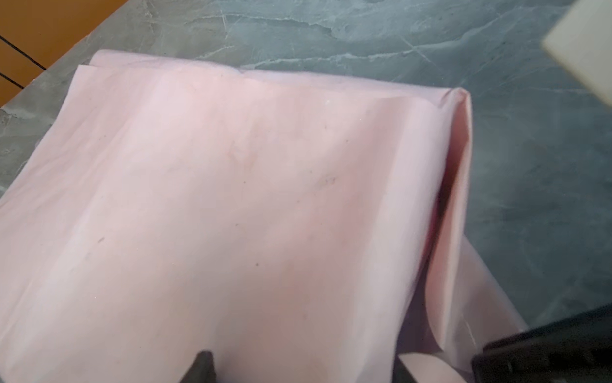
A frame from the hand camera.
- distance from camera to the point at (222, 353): 0.095 metres.
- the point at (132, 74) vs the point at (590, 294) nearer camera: The point at (590, 294).
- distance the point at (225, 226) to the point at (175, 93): 0.068 metres.
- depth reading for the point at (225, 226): 0.111 metres.
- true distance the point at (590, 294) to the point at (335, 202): 0.116 metres.
